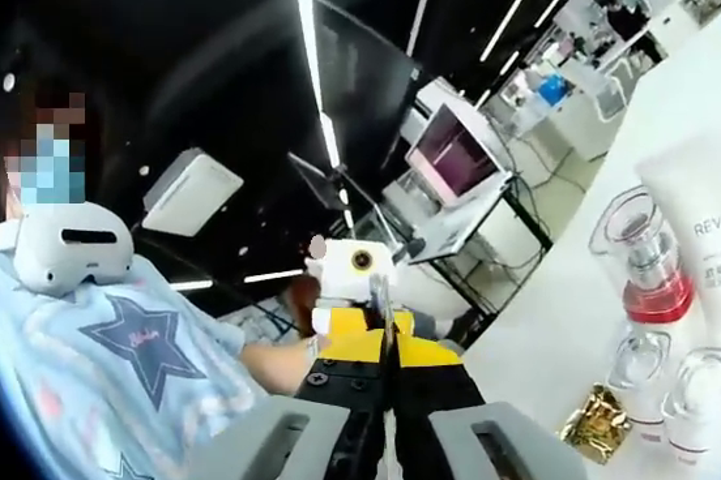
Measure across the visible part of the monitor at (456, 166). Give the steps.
True size ≈ 21.6 cm
Edges: (424, 131), (475, 187)
Apparent size = sqrt((475 - 424)^2 + (187 - 131)^2) = 76 px
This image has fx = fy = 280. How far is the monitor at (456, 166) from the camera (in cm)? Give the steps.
Depth = focal length * true size / apparent size = 280 * 21.6 / 76 = 79.6 cm
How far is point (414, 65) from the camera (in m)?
0.496
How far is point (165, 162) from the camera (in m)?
1.840
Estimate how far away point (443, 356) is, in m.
0.084
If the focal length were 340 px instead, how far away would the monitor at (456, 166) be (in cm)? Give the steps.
Depth = focal length * true size / apparent size = 340 * 21.6 / 76 = 96.6 cm
